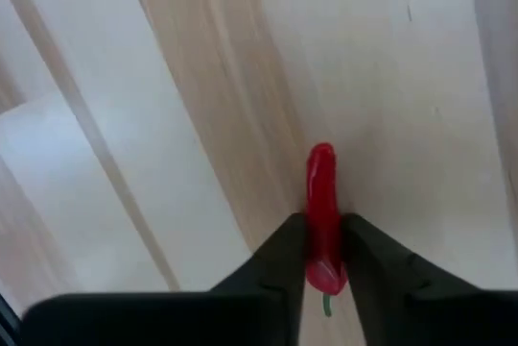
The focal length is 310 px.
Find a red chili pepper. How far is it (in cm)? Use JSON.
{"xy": [325, 272], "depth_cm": 10.1}
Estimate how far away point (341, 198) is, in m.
0.10
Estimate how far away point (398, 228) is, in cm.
10.5
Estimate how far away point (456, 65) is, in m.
0.09
